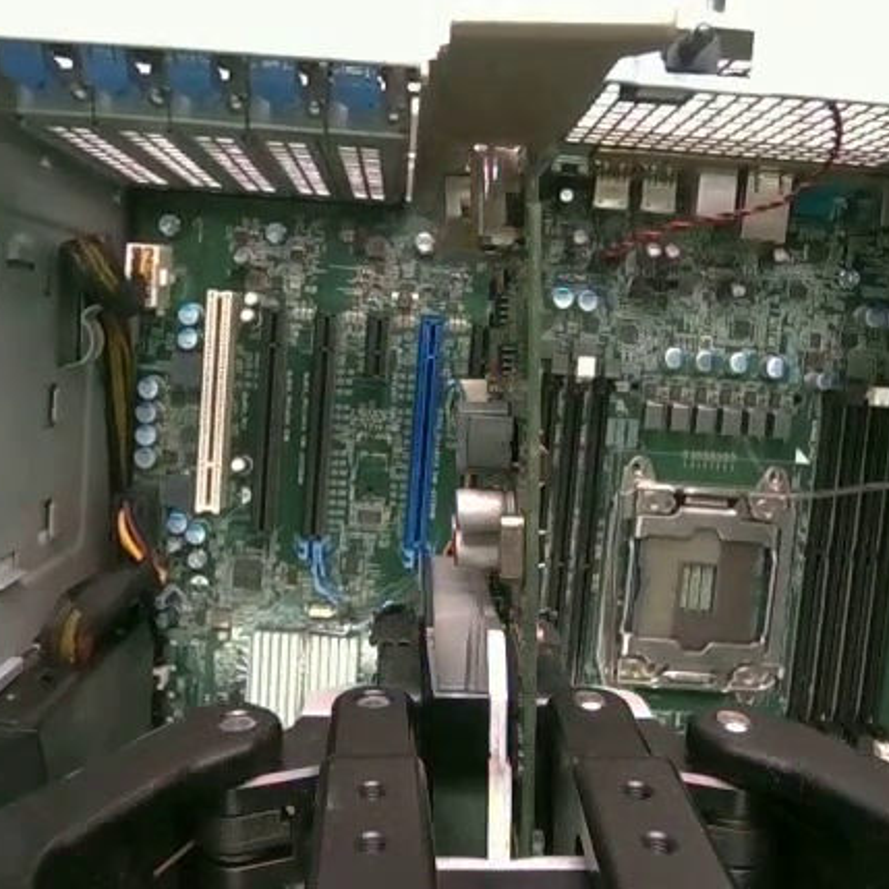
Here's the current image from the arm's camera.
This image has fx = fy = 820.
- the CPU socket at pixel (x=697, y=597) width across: 2.9 inches
